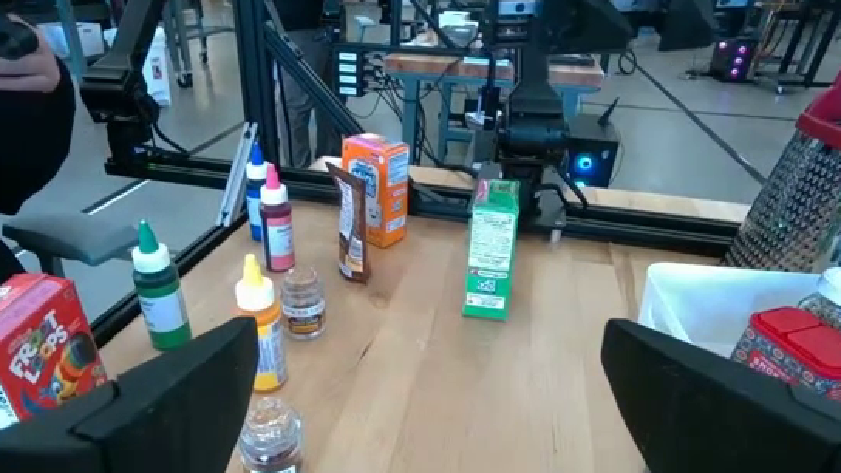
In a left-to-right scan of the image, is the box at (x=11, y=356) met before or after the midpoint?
before
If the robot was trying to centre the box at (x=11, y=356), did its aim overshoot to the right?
yes
